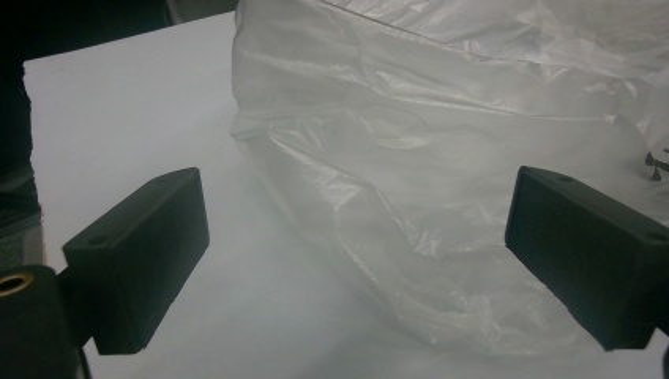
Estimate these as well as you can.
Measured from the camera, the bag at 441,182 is sixteen centimetres away.
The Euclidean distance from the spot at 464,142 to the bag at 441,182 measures three centimetres.
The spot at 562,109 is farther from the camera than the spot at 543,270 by three centimetres.
